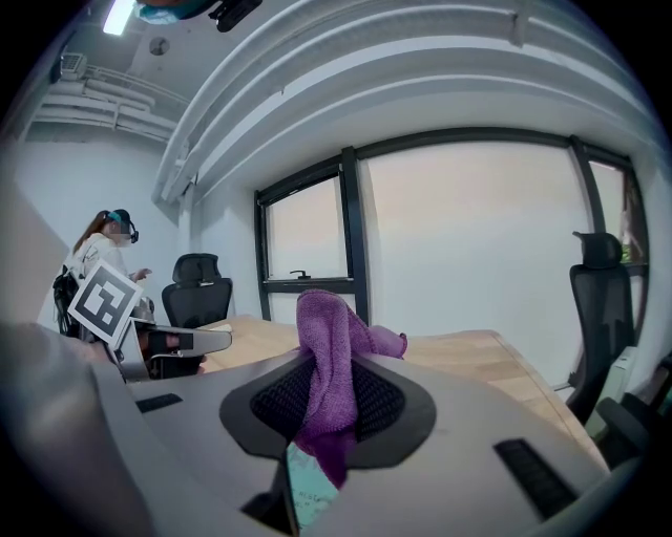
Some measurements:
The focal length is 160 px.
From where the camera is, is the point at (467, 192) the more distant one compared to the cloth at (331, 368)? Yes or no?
Yes.

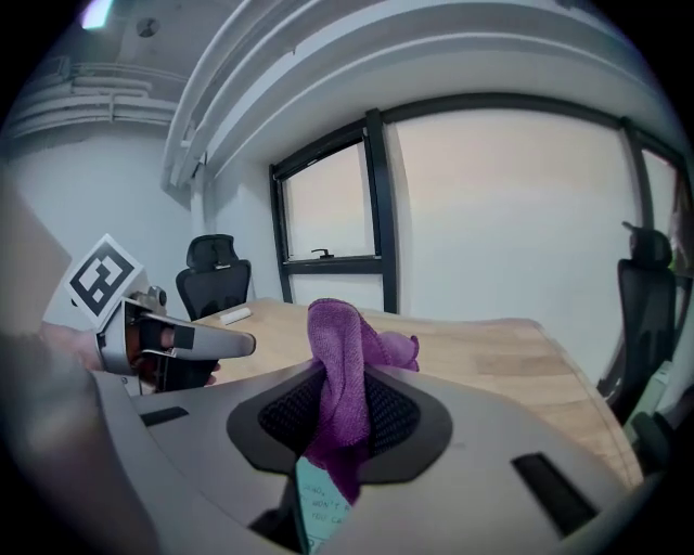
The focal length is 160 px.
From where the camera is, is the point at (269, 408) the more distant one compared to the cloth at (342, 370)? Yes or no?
No.

